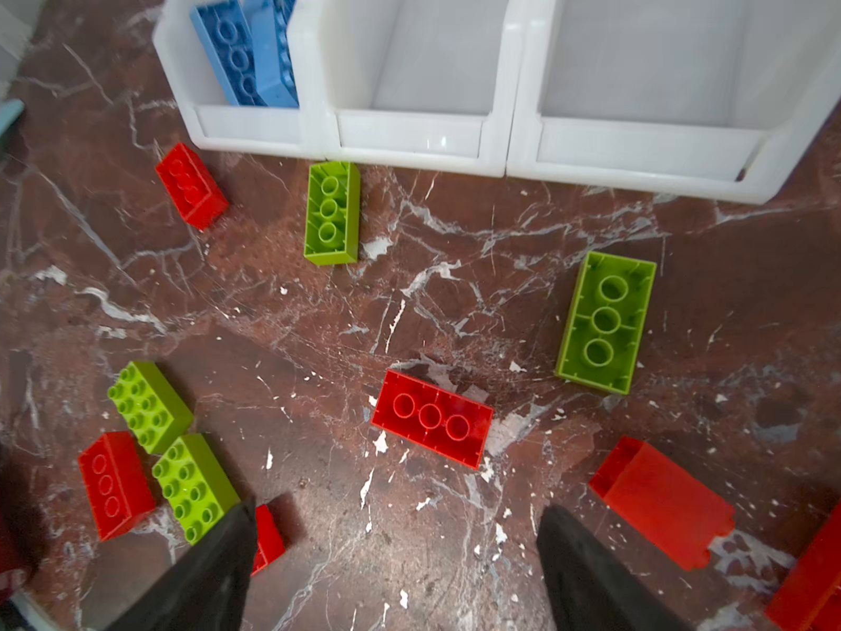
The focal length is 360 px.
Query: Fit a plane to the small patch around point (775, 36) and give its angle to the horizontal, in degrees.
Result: 89
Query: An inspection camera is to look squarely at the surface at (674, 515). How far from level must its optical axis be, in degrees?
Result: 89
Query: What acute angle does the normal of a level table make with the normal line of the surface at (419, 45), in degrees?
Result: 2
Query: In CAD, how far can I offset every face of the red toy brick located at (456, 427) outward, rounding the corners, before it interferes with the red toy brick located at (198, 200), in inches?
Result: 8
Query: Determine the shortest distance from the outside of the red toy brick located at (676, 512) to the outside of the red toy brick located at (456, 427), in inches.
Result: 2
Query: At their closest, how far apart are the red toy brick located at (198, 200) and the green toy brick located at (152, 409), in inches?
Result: 4
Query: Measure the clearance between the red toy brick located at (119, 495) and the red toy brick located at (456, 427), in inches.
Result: 7
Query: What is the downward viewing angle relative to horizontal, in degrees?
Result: 73
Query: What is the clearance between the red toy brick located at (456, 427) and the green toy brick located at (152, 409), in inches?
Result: 6
